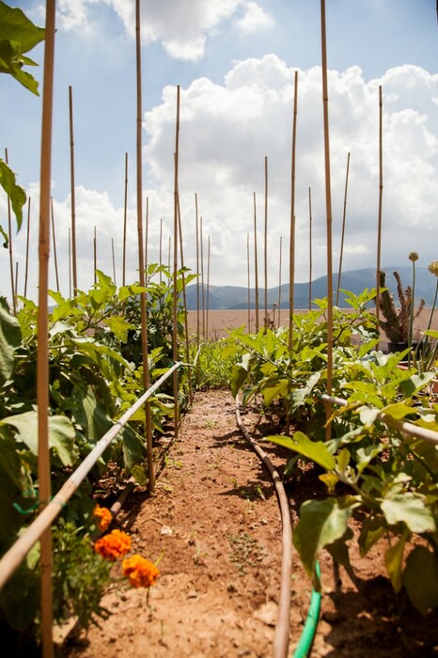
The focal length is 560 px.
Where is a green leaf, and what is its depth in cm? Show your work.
Position in the image: (319, 528)
Endpoints: (303, 564), (336, 499)
Apparent size = √((336 - 303)² + (564 - 499)²) = 73 px
True size ≈ 16.0 cm
Distance from the camera = focal length · true size / apparent size = 560 · 16.0 / 73 = 122.7 cm
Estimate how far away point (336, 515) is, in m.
1.238
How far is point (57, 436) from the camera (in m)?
1.264
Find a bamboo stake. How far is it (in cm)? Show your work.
Position in the image: (175, 259)
Endpoints: (175, 437), (178, 85)
Apparent size = √((178 - 175)² + (437 - 85)²) = 352 px
True size ≈ 170.1 cm
Distance from the camera = focal length · true size / apparent size = 560 · 170.1 / 352 = 270.6 cm
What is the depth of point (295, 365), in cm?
226.2
